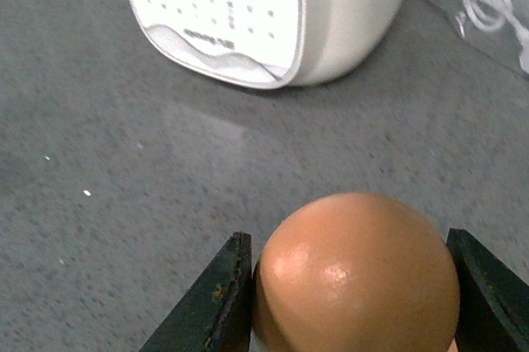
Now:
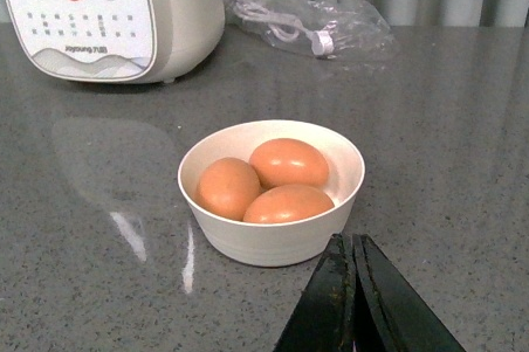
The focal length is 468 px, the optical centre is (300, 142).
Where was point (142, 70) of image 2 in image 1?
[276, 80]
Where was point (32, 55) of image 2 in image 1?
[145, 27]
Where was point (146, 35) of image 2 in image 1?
[289, 40]
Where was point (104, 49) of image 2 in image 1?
[231, 45]
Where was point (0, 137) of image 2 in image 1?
[93, 142]
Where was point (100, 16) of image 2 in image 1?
[230, 3]
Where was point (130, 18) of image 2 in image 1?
[270, 13]
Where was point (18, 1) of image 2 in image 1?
out of view
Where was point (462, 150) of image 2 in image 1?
out of view
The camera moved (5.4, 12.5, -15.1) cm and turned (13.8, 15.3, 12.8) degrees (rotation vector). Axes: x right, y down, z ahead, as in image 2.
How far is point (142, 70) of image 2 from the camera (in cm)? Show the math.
In image 1: (276, 80)
Lens distortion: small
Without the rotation = (276, 80) rotated by (-13.8, -15.3, -12.8) degrees = (145, 215)
Disparity in y = 215 − 70 = 145 px
Pixels from centre = 215 − 142 = 73 px
Depth = (focal length × move down − pixels from centre × move ahead) ÷ disparity = (468 × 12.5 − 73 × (-15.1)) ÷ 145 = (5850 − (-1102.3)) ÷ 145 = 6952.3 ÷ 145 = 47.9 cm
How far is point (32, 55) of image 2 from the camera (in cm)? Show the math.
In image 1: (145, 27)
Lens distortion: small
Without the rotation = (145, 27) rotated by (-13.8, -15.3, -12.8) degrees = (-18, 190)
Disparity in y = 190 − 55 = 135 px
Pixels from centre = 190 − 142 = 48 px
Depth = (focal length × move down − pixels from centre × move ahead) ÷ disparity = (468 × 12.5 − 48 × (-15.1)) ÷ 135 = (5850 − (-724.8)) ÷ 135 = 6574.8 ÷ 135 = 48.7 cm
